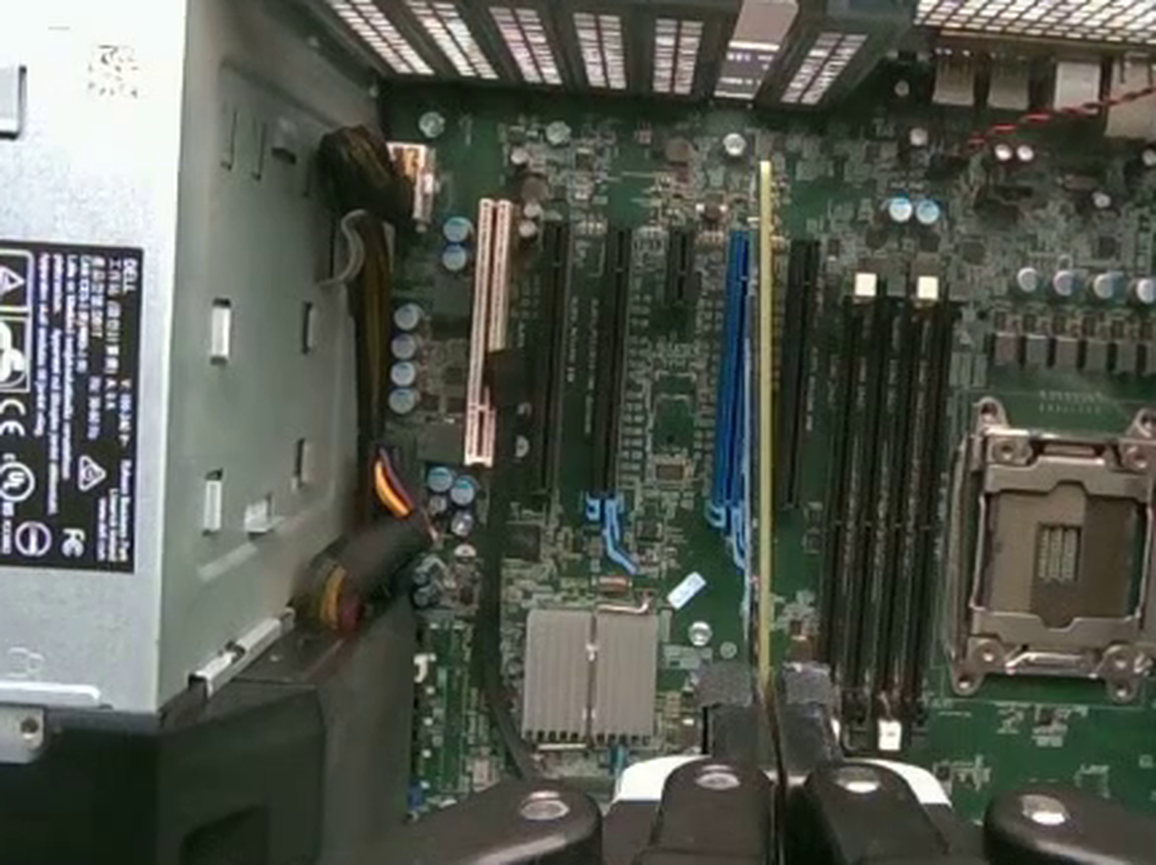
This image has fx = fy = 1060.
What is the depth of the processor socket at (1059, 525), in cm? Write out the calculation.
Actual size ~ 8.3 cm
Edges: (1049, 675), (1065, 437)
Size in pixels = sqrt((1065 - 1049)**2 + (675 - 437)**2) = 239 px
Distance from the camera = focal length * actual size / size in pixels = 1060 * 8.3 / 239 = 36.8 cm
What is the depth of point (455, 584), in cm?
35.9
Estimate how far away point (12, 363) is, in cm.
20.6
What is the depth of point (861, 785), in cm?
11.2
